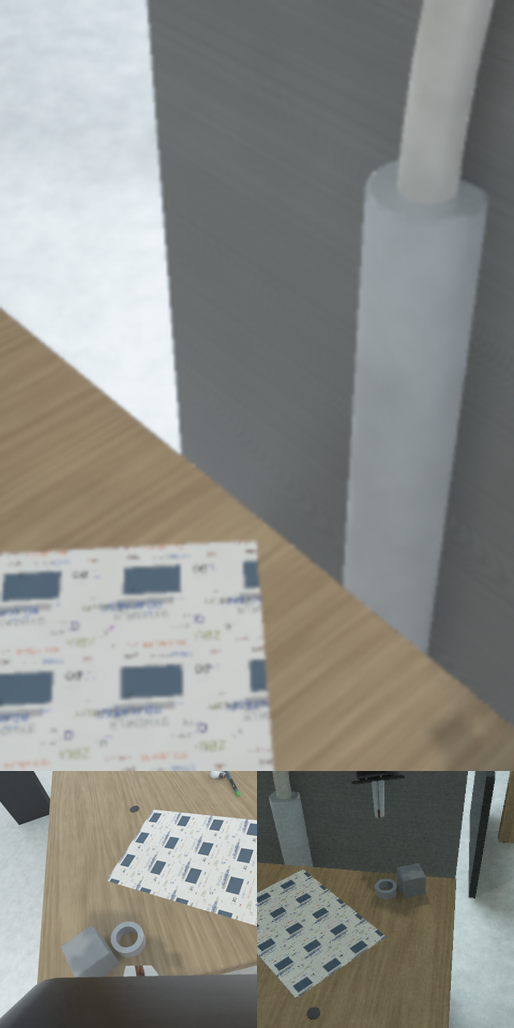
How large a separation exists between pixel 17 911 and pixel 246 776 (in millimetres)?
1636

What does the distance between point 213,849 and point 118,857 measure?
176 millimetres

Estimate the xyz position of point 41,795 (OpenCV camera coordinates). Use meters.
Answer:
(-0.875, -1.041, 2.097)

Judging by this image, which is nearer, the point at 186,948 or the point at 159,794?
the point at 186,948

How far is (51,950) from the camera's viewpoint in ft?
1.113

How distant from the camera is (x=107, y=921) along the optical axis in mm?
344

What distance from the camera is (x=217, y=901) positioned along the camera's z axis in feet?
1.033

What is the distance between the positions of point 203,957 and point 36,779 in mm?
2368

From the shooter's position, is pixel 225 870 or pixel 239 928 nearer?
pixel 239 928

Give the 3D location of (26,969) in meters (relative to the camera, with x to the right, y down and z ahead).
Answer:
(-0.638, 0.442, 1.314)

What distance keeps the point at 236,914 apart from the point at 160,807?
298 mm

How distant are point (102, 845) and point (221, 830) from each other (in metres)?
0.236

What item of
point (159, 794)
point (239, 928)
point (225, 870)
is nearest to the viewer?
point (239, 928)

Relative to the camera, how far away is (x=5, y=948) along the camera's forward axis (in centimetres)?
144.1

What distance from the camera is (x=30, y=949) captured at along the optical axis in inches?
54.72

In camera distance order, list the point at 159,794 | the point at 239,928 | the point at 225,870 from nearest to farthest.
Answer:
the point at 239,928, the point at 225,870, the point at 159,794

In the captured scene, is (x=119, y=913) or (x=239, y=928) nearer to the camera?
(x=239, y=928)

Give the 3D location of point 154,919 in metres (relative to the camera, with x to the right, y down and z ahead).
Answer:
(0.040, 0.031, 0.325)

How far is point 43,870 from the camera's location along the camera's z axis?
1.794 metres

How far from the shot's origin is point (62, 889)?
0.409 metres

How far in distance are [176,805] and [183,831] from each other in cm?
8.6

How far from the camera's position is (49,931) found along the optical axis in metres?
0.361

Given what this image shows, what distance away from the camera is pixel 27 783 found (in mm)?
1986
